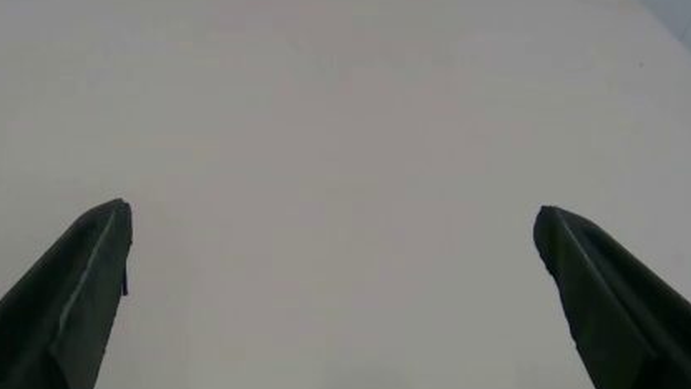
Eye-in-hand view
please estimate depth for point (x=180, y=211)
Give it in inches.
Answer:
14.6
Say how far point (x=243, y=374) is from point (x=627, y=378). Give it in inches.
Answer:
9.5
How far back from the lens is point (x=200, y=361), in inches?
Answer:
11.7
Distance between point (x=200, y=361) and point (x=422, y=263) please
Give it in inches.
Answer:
6.1
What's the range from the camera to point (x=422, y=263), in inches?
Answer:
14.2
